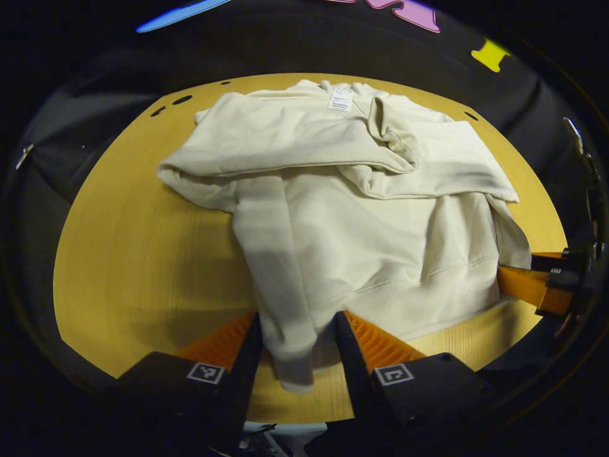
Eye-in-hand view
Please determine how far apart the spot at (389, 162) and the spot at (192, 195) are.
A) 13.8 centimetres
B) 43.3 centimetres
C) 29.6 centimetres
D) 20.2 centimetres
D) 20.2 centimetres
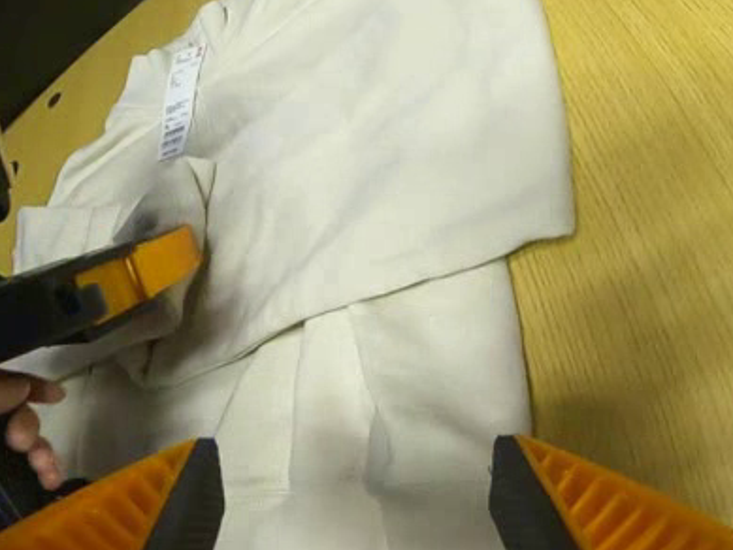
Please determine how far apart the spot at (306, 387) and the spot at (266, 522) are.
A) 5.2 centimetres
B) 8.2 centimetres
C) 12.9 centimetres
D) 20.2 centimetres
B) 8.2 centimetres
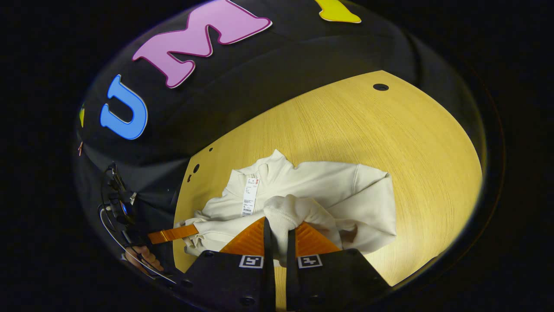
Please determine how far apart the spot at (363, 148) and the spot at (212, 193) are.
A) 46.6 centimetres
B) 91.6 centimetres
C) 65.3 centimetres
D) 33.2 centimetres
A) 46.6 centimetres
